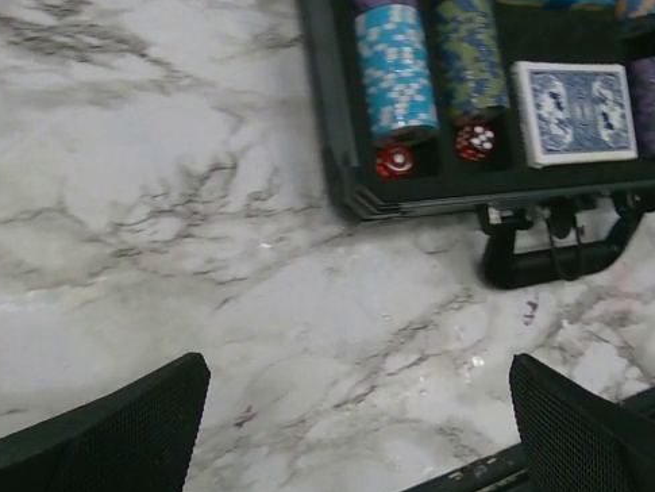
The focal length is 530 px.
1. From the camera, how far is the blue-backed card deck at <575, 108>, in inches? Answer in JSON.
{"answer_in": 14}
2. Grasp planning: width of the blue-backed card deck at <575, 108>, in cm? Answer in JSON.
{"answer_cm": 6}
